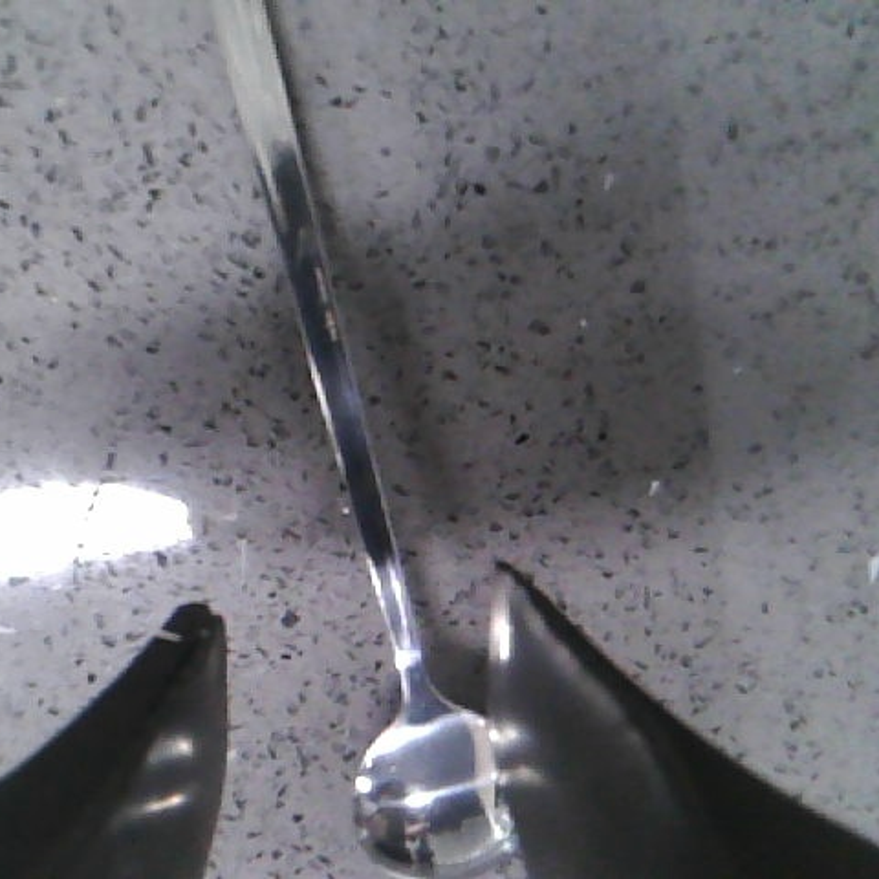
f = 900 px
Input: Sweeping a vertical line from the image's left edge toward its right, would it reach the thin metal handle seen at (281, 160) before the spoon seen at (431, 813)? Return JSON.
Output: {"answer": "yes"}
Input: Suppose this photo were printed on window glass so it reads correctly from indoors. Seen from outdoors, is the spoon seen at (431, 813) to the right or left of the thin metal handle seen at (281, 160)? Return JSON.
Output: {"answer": "left"}
